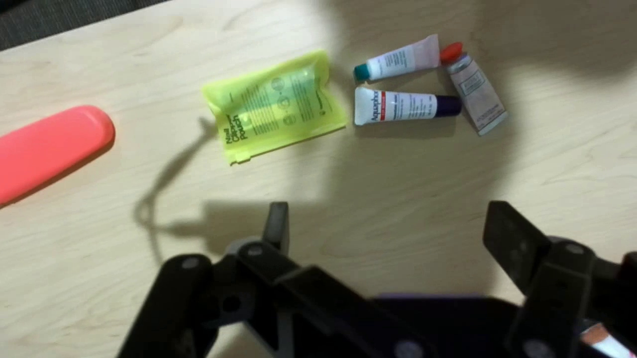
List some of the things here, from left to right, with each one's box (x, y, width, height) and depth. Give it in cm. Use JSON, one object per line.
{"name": "red case", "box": [0, 105, 115, 100], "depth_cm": 25.7}
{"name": "yellow plastic pouch", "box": [203, 51, 143, 113], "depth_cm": 27.2}
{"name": "white tube", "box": [354, 34, 86, 47], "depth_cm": 27.8}
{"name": "white tube", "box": [354, 87, 83, 38], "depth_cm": 28.0}
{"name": "tube with red cap", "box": [440, 42, 68, 94], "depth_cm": 29.7}

